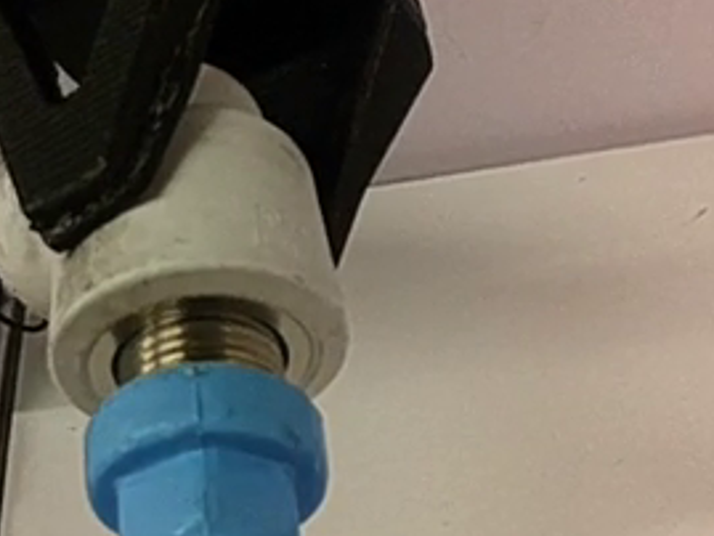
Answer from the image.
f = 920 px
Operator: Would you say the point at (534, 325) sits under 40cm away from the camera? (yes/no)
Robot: no
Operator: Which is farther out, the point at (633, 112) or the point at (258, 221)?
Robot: point at (633, 112)
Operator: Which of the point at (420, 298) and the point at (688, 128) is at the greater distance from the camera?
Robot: point at (688, 128)
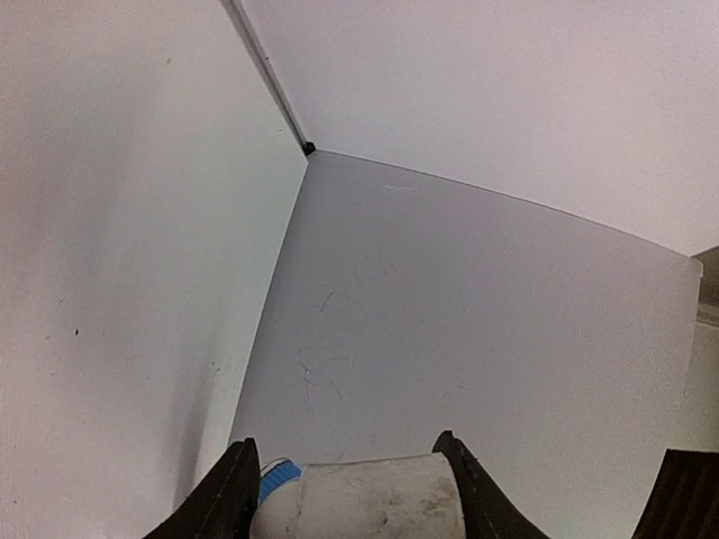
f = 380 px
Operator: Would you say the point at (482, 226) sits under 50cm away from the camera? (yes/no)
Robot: no
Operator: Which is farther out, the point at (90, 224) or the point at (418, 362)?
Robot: point at (418, 362)
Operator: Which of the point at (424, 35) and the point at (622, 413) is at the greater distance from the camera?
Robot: point at (622, 413)
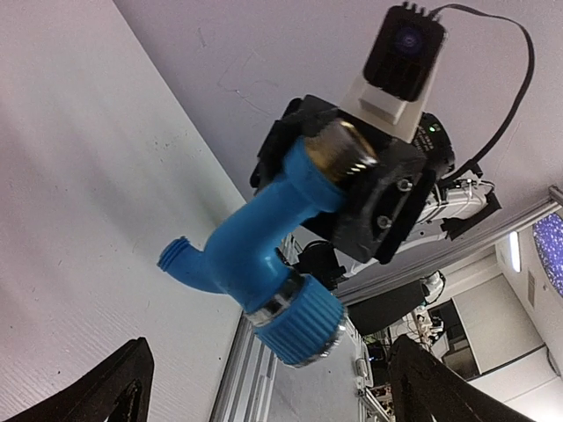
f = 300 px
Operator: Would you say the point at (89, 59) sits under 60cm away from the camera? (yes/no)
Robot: yes
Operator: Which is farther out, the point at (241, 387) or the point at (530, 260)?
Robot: point at (530, 260)
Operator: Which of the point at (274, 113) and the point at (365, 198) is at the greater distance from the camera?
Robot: point at (274, 113)
